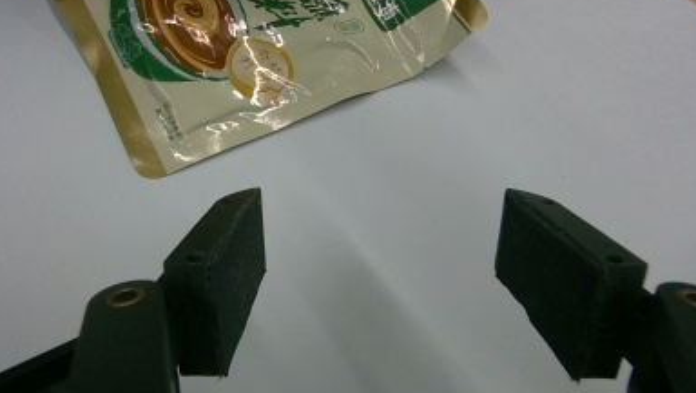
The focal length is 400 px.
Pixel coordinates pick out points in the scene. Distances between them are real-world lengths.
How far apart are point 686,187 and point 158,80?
0.872ft

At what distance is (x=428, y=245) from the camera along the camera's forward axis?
160 millimetres

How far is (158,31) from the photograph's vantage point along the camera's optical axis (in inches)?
6.62

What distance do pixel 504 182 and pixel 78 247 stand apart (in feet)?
0.572

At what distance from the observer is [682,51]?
0.277 meters

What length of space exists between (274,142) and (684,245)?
19.9cm

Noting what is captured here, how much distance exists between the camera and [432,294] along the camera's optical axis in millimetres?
150

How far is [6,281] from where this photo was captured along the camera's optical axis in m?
0.123

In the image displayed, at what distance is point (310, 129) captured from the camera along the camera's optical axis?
176 millimetres

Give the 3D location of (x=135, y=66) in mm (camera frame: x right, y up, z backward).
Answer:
(-89, 55, -163)

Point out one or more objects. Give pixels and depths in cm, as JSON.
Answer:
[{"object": "pouch", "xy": [263, 55], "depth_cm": 17.8}]

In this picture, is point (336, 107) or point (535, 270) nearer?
point (535, 270)

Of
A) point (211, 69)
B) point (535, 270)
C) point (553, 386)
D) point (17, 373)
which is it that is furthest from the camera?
point (211, 69)

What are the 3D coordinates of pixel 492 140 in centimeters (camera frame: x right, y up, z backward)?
(7.2, 2.8, -19.6)

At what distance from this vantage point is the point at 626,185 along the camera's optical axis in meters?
0.199

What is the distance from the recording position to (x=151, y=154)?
0.152 m

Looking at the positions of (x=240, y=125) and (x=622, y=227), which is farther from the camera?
(x=622, y=227)

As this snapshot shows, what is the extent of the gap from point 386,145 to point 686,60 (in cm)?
24.7
